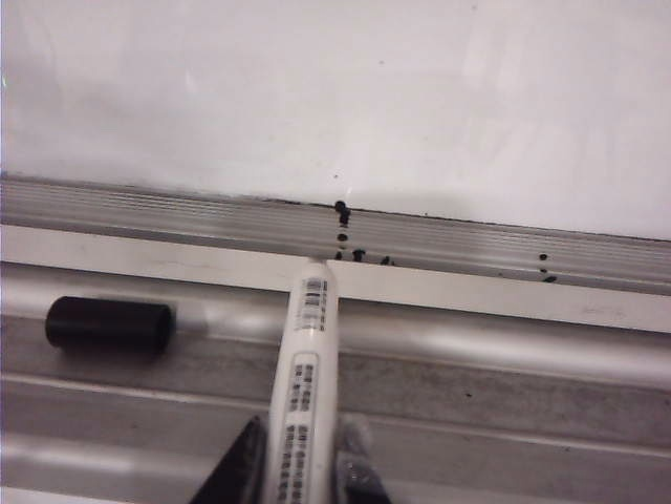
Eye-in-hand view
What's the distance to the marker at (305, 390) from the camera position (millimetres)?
It's roughly 108 mm from the lens.
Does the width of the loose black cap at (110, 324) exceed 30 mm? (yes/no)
No.
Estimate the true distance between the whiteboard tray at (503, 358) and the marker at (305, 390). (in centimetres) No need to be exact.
That's roughly 7 cm.
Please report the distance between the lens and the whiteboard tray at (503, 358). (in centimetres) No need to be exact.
The whiteboard tray at (503, 358) sits about 15 cm away.
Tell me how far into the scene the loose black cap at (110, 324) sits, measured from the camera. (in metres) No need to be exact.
0.14 m or so.
